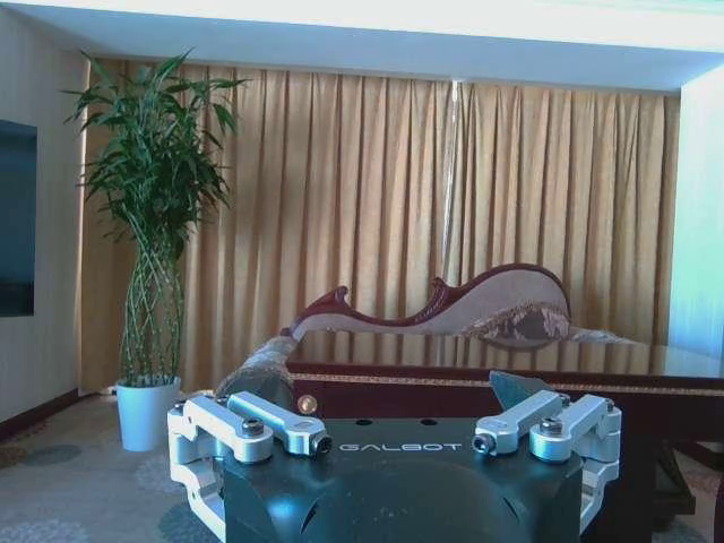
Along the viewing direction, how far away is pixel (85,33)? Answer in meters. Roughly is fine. 2.53 meters
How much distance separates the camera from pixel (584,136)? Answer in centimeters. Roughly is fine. 322 centimeters
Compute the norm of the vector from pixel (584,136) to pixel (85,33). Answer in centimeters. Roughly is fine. 329 centimeters
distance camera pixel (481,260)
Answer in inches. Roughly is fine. 127 inches
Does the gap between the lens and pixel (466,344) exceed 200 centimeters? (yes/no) No
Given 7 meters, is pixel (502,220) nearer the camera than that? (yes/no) Yes
